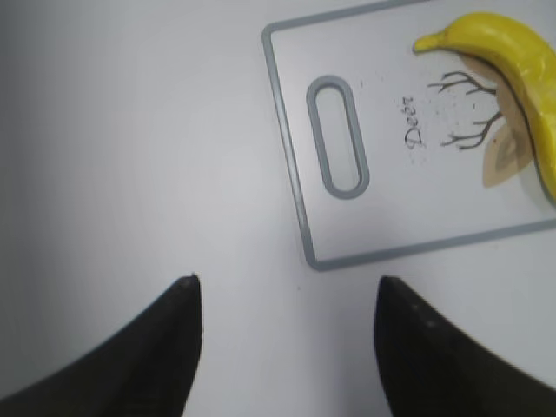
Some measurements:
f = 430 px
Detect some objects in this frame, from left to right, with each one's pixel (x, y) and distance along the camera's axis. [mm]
1. white cutting board: [422, 194]; 367 mm
2. yellow banana: [525, 59]; 338 mm

